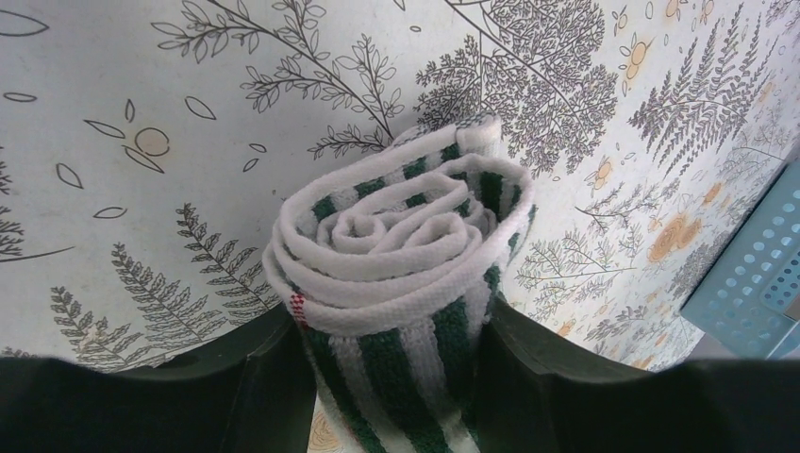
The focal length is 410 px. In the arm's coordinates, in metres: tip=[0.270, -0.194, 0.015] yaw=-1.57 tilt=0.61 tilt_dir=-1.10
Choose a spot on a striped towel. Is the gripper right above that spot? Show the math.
Striped towel: at (398, 235)
Where the gripper would land: (373, 260)
Offset right in the picture ~ -0.011 m (measured in the arm's xy plane; from this camera angle, the point appears right of the landing spot)
Offset up in the picture ~ 0.040 m
Picture right, in the arm's axes = (cos(yaw), sin(yaw)) = (cos(-1.57), sin(-1.57)) = (0.001, -1.000)
Picture up, in the arm's axes = (-sin(yaw), cos(yaw)) = (1.000, 0.001)
Move = offset right * picture right + offset up * picture up = -0.011 * (0.001, -1.000) + 0.040 * (1.000, 0.001) = (0.040, 0.011) m
New position = tip + move = (0.270, -0.194) + (0.040, 0.011) = (0.310, -0.183) m
Distance to move = sqrt(0.040**2 + 0.011**2) = 0.041 m
Lined up (within 0.02 m)? 0.041 >= 0.02, so no
